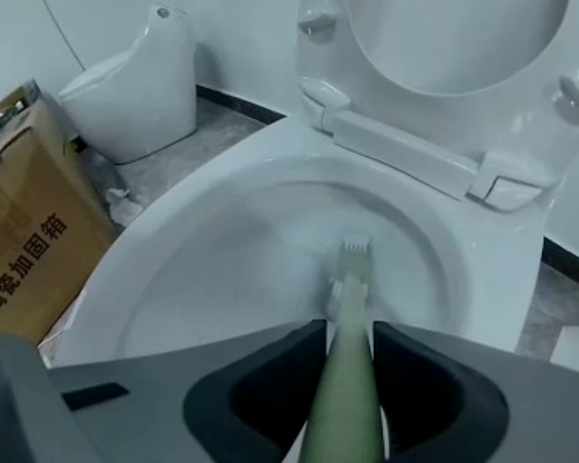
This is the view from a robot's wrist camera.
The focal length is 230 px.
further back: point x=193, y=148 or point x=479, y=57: Point x=193, y=148
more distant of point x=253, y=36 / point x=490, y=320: Point x=253, y=36
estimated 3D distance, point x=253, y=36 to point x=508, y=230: 106.3 cm
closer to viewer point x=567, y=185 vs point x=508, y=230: Point x=508, y=230
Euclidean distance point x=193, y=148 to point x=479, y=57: 114.1 cm
